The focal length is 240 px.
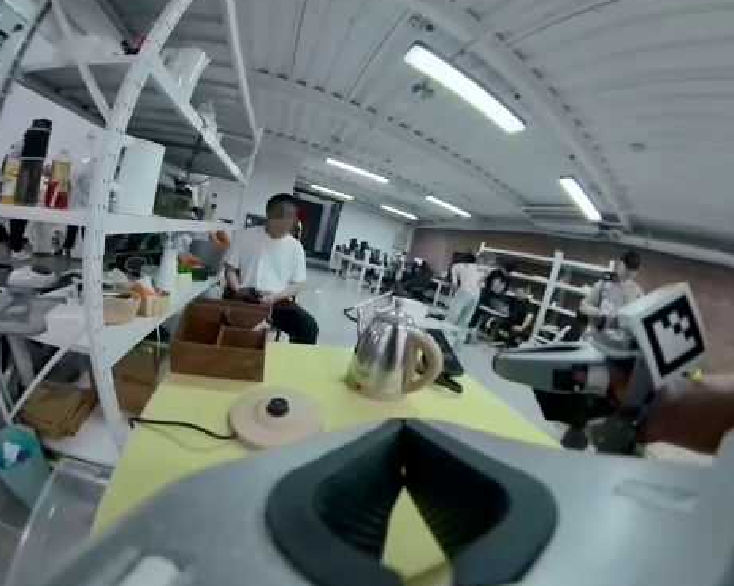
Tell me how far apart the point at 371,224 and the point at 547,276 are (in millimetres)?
3838

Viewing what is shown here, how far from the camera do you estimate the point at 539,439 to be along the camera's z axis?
16.42 inches

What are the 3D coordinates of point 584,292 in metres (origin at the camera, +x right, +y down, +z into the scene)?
(3.533, -0.042, 3.017)

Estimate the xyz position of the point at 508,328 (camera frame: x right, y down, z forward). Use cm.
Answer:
(238.1, 60.1, 361.5)

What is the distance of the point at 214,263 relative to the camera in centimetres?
179.1

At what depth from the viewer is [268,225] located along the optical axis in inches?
63.77

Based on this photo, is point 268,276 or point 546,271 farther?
point 546,271

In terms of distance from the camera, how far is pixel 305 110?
3051mm

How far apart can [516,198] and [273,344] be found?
15.809 feet

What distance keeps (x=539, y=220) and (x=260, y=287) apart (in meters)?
4.762

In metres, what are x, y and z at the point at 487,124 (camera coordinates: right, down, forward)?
(1.355, -2.006, 2.268)

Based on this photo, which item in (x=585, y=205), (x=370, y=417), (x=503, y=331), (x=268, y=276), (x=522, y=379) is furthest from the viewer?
(x=503, y=331)

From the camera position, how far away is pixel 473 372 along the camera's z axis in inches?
103.64

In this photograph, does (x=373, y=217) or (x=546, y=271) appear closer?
(x=546, y=271)

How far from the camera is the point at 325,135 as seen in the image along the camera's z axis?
382.7cm

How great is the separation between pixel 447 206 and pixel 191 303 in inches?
207.73

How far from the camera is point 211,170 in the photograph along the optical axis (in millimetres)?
1623

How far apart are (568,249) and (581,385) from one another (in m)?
5.166

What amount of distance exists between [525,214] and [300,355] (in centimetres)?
509.4

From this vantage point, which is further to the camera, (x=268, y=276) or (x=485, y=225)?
(x=485, y=225)

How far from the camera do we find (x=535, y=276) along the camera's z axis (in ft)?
12.964

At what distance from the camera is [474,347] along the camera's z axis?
11.778ft

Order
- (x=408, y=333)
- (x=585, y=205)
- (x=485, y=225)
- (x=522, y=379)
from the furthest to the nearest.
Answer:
(x=485, y=225) > (x=585, y=205) > (x=408, y=333) > (x=522, y=379)
